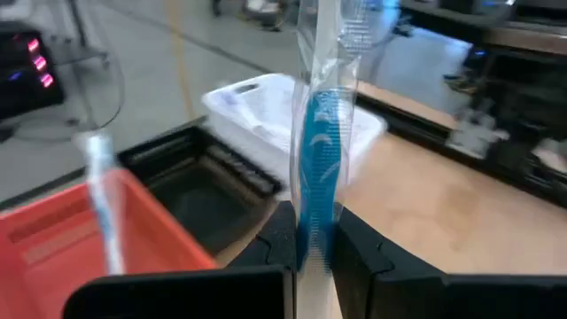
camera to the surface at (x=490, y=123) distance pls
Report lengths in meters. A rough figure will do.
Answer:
I'd say 0.52 meters.
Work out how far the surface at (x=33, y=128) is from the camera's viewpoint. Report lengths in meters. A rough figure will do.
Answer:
It's roughly 1.73 meters from the lens.
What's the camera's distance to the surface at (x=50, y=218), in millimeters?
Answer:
It's 243 millimeters away.
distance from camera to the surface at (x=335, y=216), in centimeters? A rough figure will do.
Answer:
Around 8 centimeters.
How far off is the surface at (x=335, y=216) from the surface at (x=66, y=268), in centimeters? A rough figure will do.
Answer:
Estimated: 28 centimeters.
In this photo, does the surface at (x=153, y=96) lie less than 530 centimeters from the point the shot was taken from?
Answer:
yep
